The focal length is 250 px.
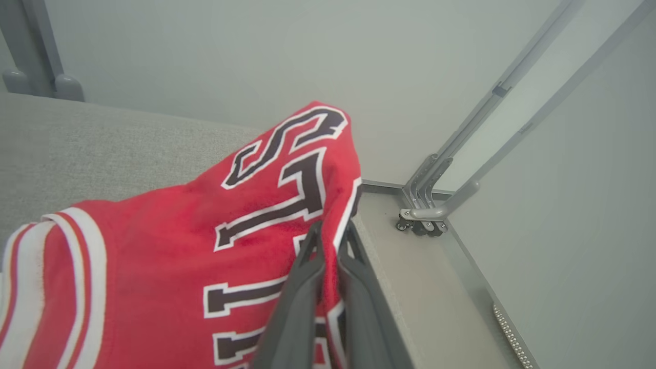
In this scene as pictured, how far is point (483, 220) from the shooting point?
0.671 meters

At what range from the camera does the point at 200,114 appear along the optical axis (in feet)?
1.806

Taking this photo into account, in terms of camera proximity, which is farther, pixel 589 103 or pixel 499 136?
pixel 499 136

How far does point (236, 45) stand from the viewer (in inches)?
18.35

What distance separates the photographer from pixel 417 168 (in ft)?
2.775

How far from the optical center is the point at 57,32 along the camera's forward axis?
1.270 ft

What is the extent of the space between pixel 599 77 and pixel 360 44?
1.583 feet

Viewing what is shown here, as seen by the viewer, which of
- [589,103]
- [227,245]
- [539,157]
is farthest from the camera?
[539,157]

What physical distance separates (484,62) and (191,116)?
694 mm

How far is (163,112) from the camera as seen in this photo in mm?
528

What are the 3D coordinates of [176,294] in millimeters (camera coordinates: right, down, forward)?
(-68, 40, 112)

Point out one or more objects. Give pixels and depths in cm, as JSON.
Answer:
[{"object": "floor", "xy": [425, 287], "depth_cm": 69.6}]

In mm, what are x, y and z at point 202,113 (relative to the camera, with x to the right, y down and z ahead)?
(-276, -203, 550)

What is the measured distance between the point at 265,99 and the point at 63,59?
14.06 inches

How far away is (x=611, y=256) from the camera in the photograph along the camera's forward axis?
0.419 metres

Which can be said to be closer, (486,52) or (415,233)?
(486,52)

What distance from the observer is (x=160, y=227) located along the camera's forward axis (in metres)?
0.128

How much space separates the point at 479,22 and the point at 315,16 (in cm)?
35.5
